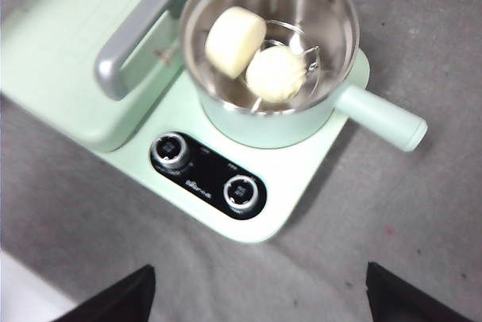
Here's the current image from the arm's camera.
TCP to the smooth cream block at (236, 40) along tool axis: 25 centimetres
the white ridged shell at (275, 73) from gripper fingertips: 24 centimetres
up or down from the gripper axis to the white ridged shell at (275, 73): up
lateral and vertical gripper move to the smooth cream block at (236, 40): left 2 centimetres; up 8 centimetres
